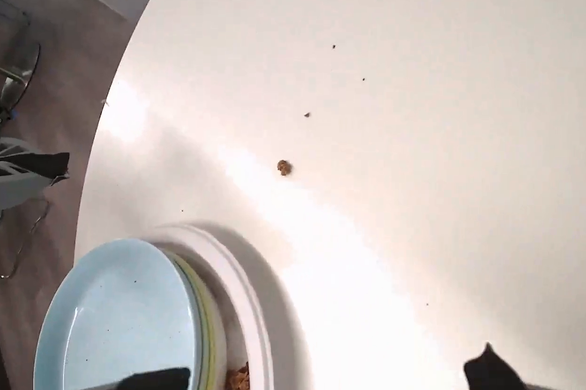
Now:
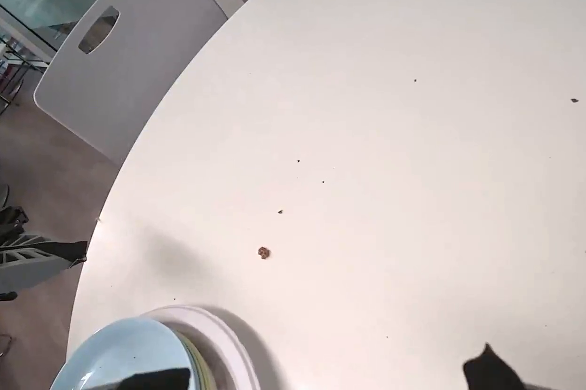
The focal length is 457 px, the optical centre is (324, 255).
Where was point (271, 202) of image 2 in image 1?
[296, 98]
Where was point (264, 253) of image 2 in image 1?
[285, 167]
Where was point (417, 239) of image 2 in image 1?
[481, 177]
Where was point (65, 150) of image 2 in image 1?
[95, 5]
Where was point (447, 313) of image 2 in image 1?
[508, 286]
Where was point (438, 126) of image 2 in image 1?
[526, 15]
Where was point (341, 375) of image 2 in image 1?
[366, 340]
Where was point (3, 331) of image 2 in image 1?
[41, 196]
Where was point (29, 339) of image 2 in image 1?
[66, 204]
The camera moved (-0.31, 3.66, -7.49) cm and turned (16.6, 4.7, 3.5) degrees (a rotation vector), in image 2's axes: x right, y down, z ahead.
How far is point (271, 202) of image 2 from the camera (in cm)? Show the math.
Match in image 1: (296, 98)
Lens distortion: small
Corrected for the turn = (296, 98) rotated by (-16.6, -4.7, -3.5) degrees = (255, 238)
Disparity in y = 238 − 202 = 36 px
Pixels from centre = 238 − 255 = -17 px
Depth = (focal length × move down − pixels from centre × move ahead) ÷ disparity = (457 × 3.66 − (-17) × (-7.49)) ÷ 36 = (1672.62 − 127.33) ÷ 36 = 1545.29 ÷ 36 = 42.9 cm
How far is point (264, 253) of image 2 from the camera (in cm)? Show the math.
Match in image 1: (285, 167)
Lens distortion: small
Corrected for the turn = (285, 167) rotated by (-16.6, -4.7, -3.5) degrees = (246, 304)
Disparity in y = 304 − 253 = 51 px
Pixels from centre = 304 − 255 = 49 px
Depth = (focal length × move down − pixels from centre × move ahead) ÷ disparity = (457 × 3.66 − 49 × (-7.49)) ÷ 51 = (1672.62 − (-367.01)) ÷ 51 = 2039.63 ÷ 51 = 40.0 cm
